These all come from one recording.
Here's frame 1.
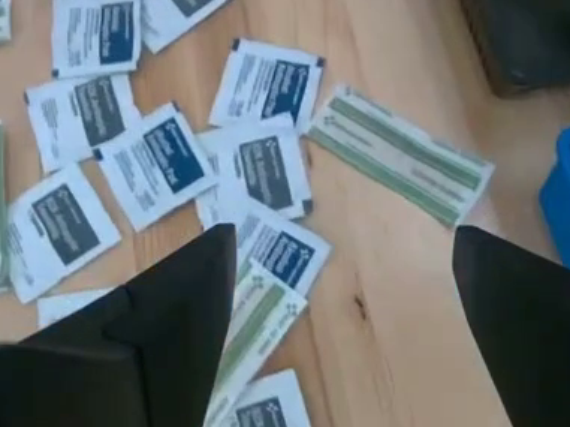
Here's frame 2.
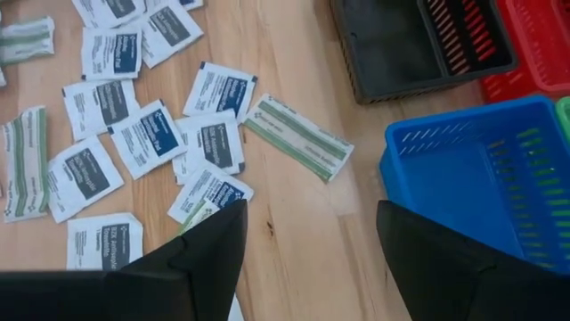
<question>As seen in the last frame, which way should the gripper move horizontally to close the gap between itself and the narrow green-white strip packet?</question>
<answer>left</answer>
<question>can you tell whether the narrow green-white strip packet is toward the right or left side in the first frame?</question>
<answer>right</answer>
